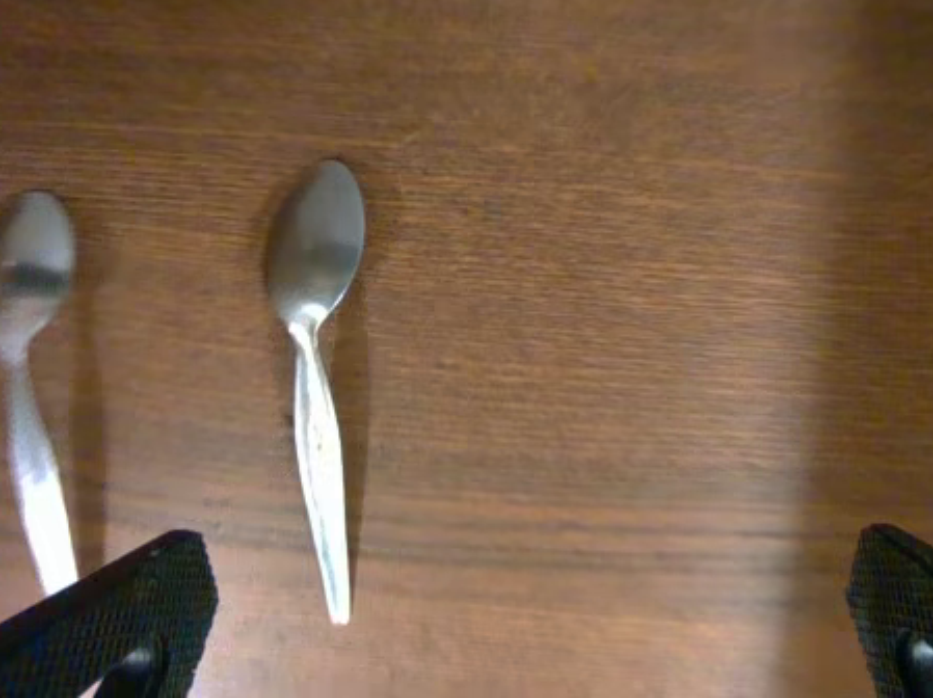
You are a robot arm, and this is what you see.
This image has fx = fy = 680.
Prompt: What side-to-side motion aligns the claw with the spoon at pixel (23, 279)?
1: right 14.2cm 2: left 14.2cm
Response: 2

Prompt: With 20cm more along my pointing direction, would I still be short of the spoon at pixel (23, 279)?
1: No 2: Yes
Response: 1

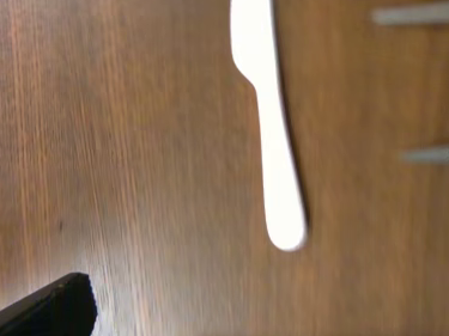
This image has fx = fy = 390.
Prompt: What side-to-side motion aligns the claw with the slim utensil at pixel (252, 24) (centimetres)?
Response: Left 1.5cm

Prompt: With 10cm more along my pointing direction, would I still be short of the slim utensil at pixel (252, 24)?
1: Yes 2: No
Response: 1

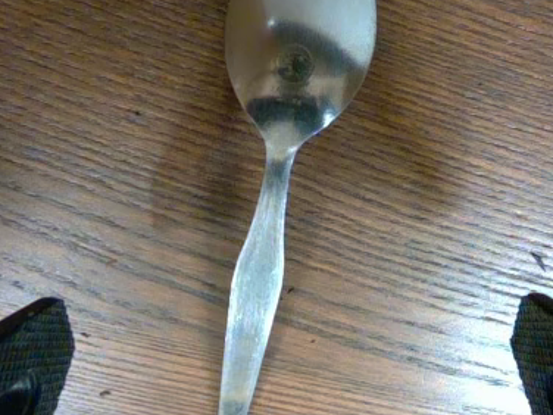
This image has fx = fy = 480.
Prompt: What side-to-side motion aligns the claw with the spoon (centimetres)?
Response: Right 0.2cm

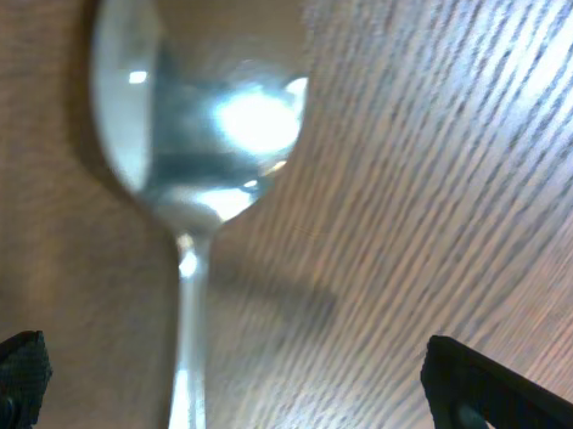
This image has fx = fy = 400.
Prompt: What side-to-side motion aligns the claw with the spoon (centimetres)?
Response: Left 0.7cm

